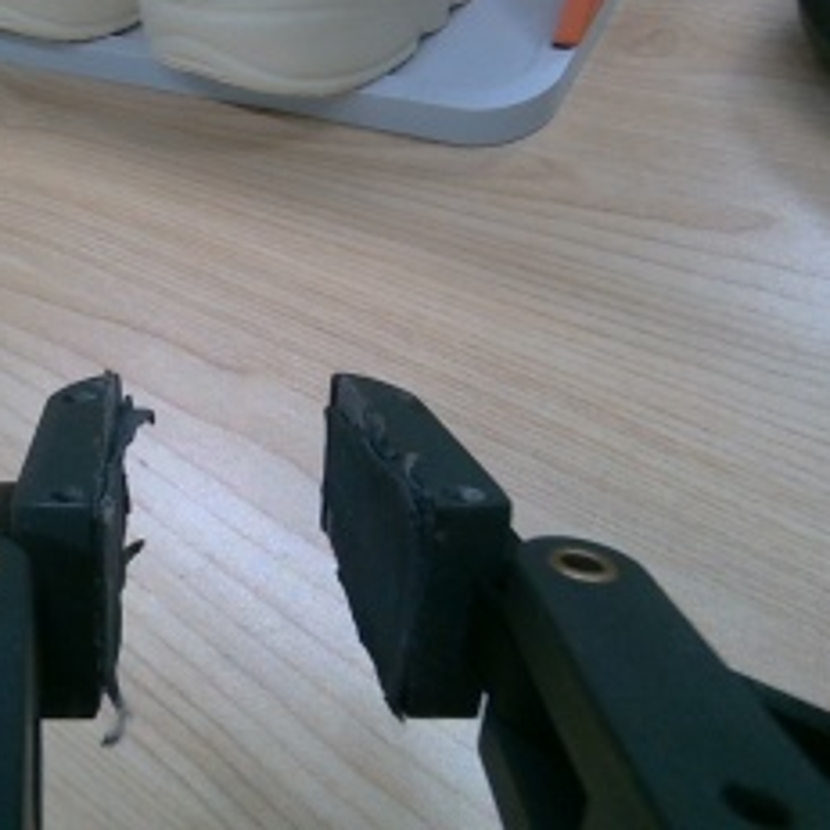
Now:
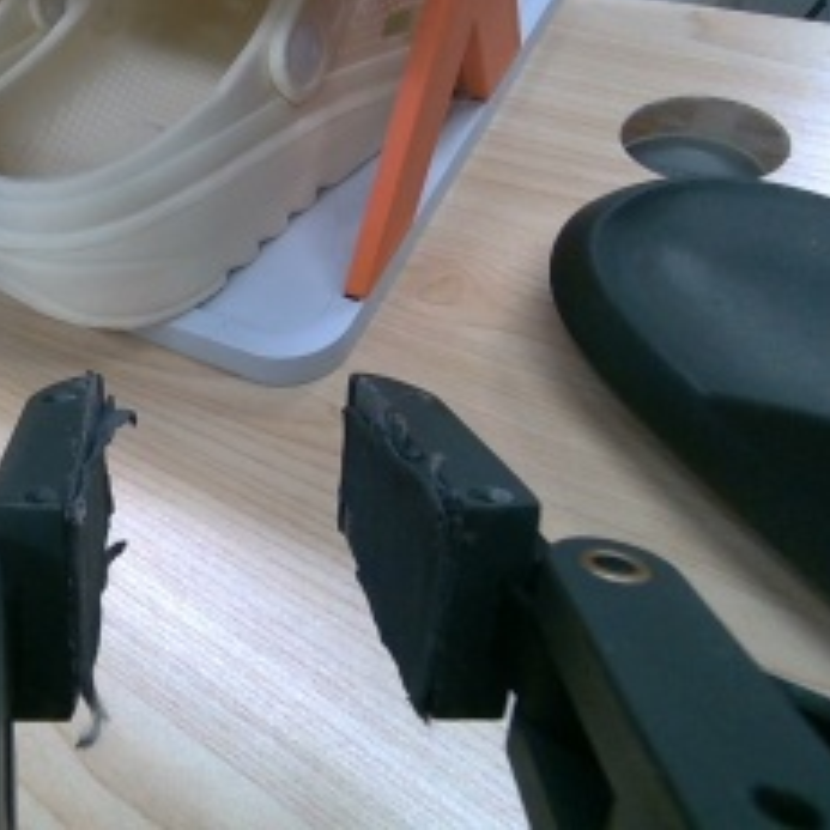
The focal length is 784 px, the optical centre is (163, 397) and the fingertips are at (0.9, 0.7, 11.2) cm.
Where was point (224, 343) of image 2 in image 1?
[423, 101]
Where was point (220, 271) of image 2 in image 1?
[412, 36]
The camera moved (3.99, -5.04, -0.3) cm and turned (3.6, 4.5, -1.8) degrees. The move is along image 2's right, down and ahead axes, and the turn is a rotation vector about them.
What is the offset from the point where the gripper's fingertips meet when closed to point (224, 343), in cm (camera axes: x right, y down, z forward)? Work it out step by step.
In image 1: (423, 101)
Lens distortion: small
Without the rotation = (423, 101) rotated by (-3.6, -4.5, 1.8) degrees = (360, 169)
Parallax in y = 169 − 343 = -174 px
Pixels from centre = 169 − 397 = -228 px
Depth = (focal length × move down − pixels from centre × move ahead) ÷ parallax = (784 × (-5.04) − (-228) × (-0.3)) ÷ (-174) = (-3951.36 − 68.4) ÷ (-174) = -4019.76 ÷ (-174) = 23.1 cm
Right of the camera = (x − centre x) × depth ÷ focal length = (224 − 163) × 23.1 ÷ 784 = 1.8 cm
Down from the camera = (y − centre y) × depth ÷ focal length = (343 − 397) × 23.1 ÷ 784 = -1.6 cm
From the fingertips = (right, down, depth) − fingertips = (1.8, -1.6, 23.1) − (0.9, 0.7, 11.2) = (0.9, -2.3, 11.9) cm
Would closing now pinch that exact spot? no
